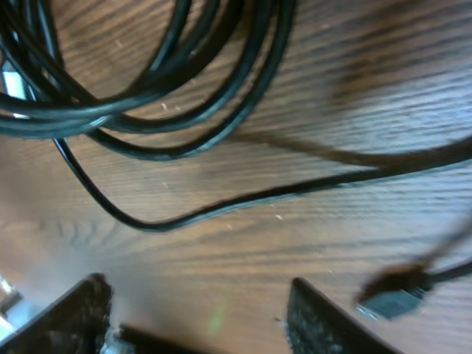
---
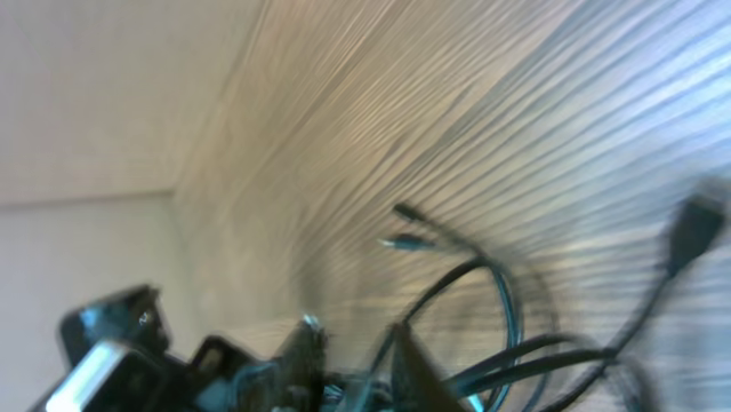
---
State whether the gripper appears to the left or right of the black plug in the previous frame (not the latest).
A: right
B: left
B
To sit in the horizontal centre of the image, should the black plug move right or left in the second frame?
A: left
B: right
A
